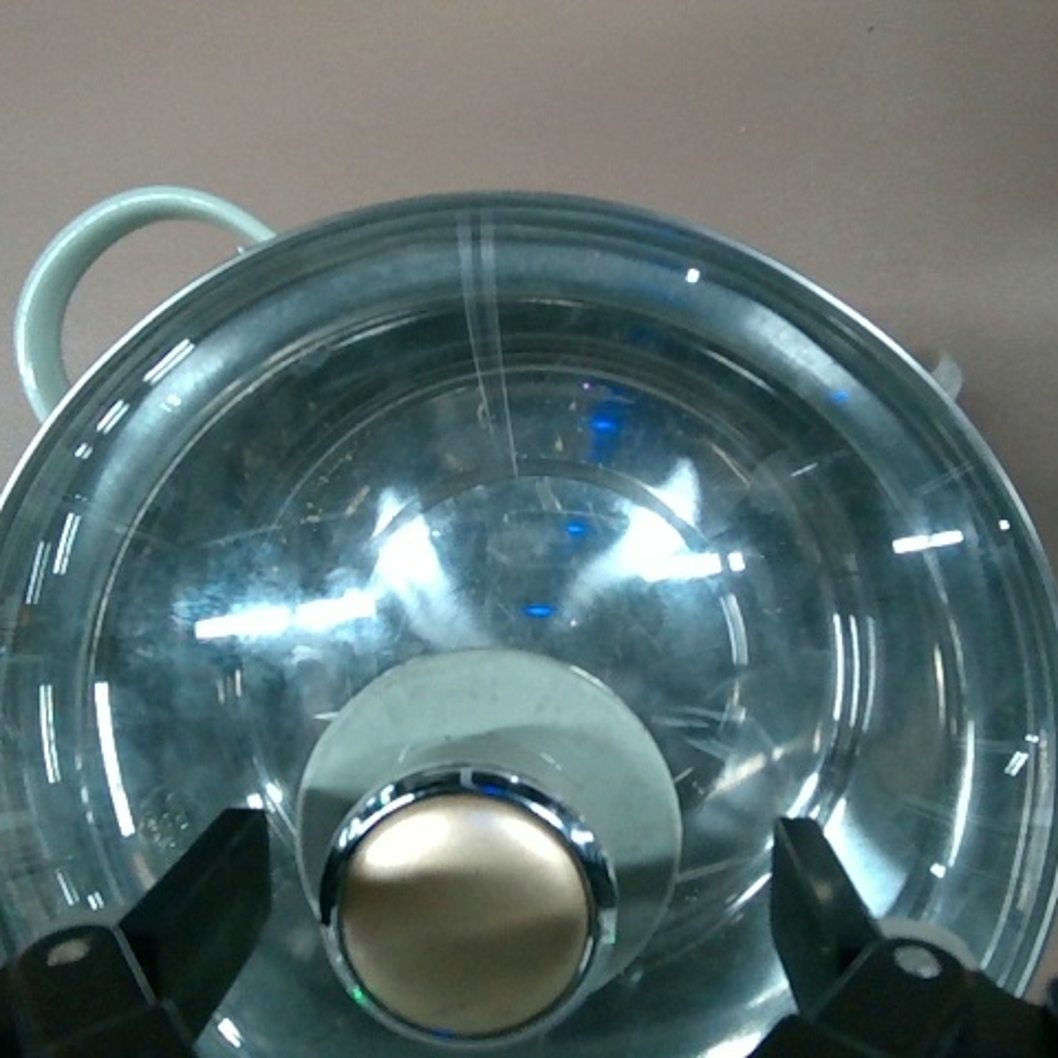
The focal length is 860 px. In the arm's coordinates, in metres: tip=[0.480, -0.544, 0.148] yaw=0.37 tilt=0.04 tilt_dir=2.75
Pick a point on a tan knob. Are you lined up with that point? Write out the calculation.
Tan knob: pixel (461, 898)
Spot straight below the gripper: (522, 861)
Offset right in the picture ~ -0.005 m
Offset up in the picture ~ 0.012 m (measured parallel to the ground, though from here the point appears below the landing spot)
Picture right, in the arm's axes = (cos(yaw), sin(yaw)) = (cos(0.37), sin(0.37)) = (0.932, 0.362)
Picture up, in the arm's axes = (-sin(yaw), cos(yaw)) = (-0.362, 0.932)
Move = offset right * picture right + offset up * picture up = -0.005 * (0.932, 0.362) + 0.012 * (-0.362, 0.932) = (-0.009, 0.009) m
New position = tip + move = (0.480, -0.544) + (-0.009, 0.009) = (0.471, -0.535) m
Length of the move = sqrt((-0.009)**2 + 0.009**2) = 0.013 m
Lined up (within 0.02 m)? 0.013 < 0.02, so yes
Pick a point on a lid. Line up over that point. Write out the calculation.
Lid: pixel (527, 552)
Spot straight below the gripper: (522, 861)
Offset right in the picture ~ 0.000 m
Offset up in the picture ~ 0.057 m
Picture right, in the arm's axes = (cos(yaw), sin(yaw)) = (cos(0.37), sin(0.37)) = (0.932, 0.362)
Picture up, in the arm's axes = (-sin(yaw), cos(yaw)) = (-0.362, 0.932)
Move = offset right * picture right + offset up * picture up = 0.000 * (0.932, 0.362) + 0.057 * (-0.362, 0.932) = (-0.021, 0.053) m
New position = tip + move = (0.480, -0.544) + (-0.021, 0.053) = (0.459, -0.491) m
Length of the move = sqrt((-0.021)**2 + 0.053**2) = 0.057 m
Lined up before moving (within 0.02 m)? 0.057 >= 0.02, so no
